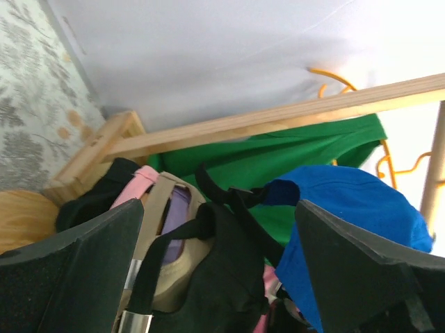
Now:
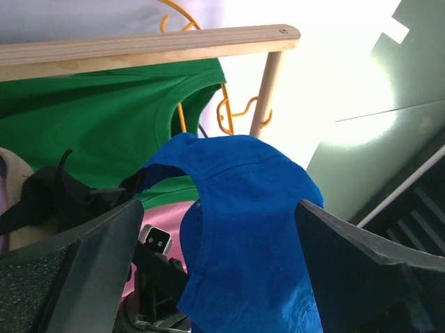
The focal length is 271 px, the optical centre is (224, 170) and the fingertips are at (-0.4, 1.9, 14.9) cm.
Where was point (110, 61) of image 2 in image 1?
[271, 125]
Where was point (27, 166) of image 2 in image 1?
[202, 198]
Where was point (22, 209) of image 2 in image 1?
[195, 224]
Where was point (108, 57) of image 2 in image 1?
[270, 122]
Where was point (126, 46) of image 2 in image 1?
[284, 113]
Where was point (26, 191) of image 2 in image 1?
[199, 212]
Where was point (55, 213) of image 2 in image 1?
[214, 234]
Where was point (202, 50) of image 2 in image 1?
[354, 109]
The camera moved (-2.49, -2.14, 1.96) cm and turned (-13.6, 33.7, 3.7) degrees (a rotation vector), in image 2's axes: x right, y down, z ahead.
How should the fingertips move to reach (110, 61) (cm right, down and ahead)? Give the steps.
Match in image 1: (271, 125)
Lens distortion: small, but there's too little parallax to triangulate reliably
Depth by eye ~ 30.2 cm
Right of the camera ~ -12.9 cm
Down from the camera ~ -12.3 cm
From the fingertips = (right, down, depth) - fingertips = (-12.9, -12.3, 30.2) - (-0.4, 1.9, 14.9) = (-12.5, -14.2, 15.3) cm
Would the fingertips close on that exact spot? no
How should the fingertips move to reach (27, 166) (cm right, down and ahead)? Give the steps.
Match in image 1: (202, 198)
Lens distortion: small
Without the rotation = (202, 198) rotated by (13.6, -33.7, -3.7) degrees = (9, 138)
Shift in y = 138 - 166 = -28 px
Pixels from centre = 138 - 170 = -32 px
Depth = (focal length * move down - pixels from centre * move ahead) / shift = (271 * (-2.14) - (-32) * 1.96) / (-28) = (-579.94 - (-62.72)) / (-28) = -517.22 / (-28) = 18.5 cm
Right of the camera ~ -13.7 cm
Down from the camera ~ -0.2 cm
From the fingertips = (right, down, depth) - fingertips = (-13.7, -0.2, 18.5) - (-0.4, 1.9, 14.9) = (-13.3, -2.1, 3.6) cm
Would the fingertips close on that exact spot? no
